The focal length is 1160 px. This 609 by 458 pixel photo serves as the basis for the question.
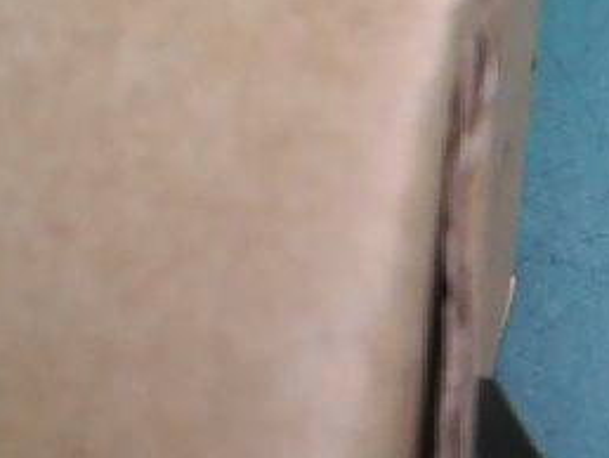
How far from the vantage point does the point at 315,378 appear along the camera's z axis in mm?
93

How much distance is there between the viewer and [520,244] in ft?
0.862

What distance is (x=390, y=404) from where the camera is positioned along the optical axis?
96 mm

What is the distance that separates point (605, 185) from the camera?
26.5 centimetres

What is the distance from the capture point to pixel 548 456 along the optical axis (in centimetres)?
24.8

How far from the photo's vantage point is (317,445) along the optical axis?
0.090 meters
